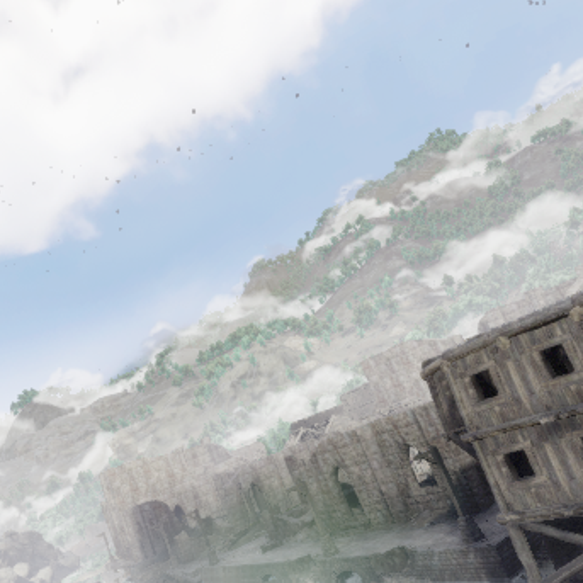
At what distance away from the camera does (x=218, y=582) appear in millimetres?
41067

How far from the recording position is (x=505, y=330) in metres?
18.6

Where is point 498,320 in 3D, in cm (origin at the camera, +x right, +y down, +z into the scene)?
(2081, 377, 6101)

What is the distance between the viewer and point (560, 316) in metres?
17.5

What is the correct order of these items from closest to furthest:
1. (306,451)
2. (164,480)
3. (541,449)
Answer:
(541,449) → (306,451) → (164,480)

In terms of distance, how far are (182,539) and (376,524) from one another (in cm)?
2482

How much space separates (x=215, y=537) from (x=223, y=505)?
2181 centimetres

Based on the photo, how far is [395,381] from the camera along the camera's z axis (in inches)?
2339

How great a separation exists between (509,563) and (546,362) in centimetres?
1212

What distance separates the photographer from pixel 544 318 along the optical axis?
58.4 ft

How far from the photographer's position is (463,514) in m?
26.8

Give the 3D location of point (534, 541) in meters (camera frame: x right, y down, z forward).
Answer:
(11.18, 12.01, 26.44)

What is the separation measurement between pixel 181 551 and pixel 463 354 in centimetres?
4387

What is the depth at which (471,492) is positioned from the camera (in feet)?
103

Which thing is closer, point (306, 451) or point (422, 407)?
point (422, 407)

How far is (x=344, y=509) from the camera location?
38937 mm

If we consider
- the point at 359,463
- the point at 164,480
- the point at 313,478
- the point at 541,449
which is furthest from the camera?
the point at 164,480

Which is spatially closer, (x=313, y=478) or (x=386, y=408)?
(x=313, y=478)

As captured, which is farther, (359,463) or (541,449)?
(359,463)

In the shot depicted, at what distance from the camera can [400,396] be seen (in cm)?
5919

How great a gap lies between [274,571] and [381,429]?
1244 cm

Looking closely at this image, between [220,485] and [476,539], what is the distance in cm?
5495

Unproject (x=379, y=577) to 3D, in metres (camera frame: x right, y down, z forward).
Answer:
(4.71, 15.88, 29.20)
